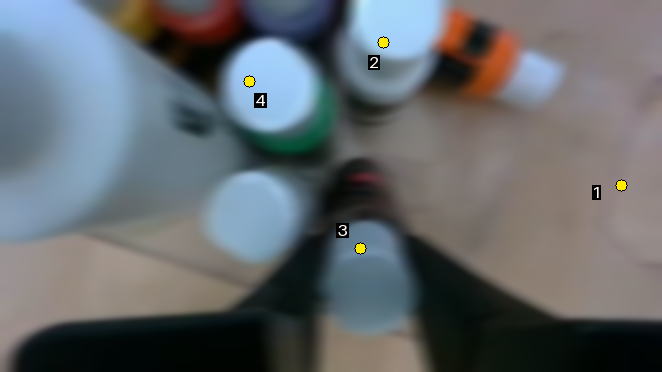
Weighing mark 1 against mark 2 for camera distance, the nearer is mark 2.
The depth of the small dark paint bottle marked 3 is 8.3 centimetres.
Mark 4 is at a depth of 9.3 centimetres.
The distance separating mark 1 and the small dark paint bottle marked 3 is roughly 19.1 centimetres.
